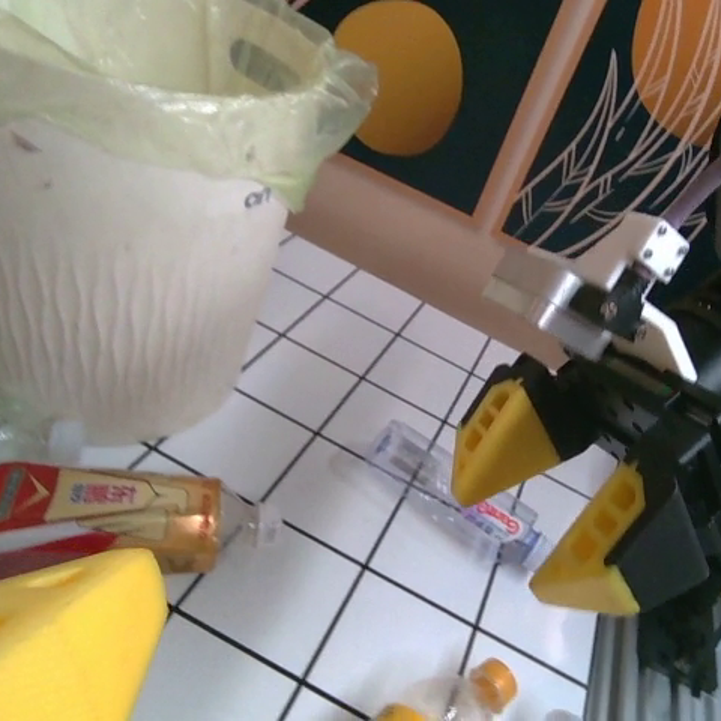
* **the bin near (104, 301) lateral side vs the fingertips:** Left
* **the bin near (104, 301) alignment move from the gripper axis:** 8.7 inches left, 2.3 inches down
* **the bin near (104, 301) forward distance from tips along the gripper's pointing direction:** 11.3 inches
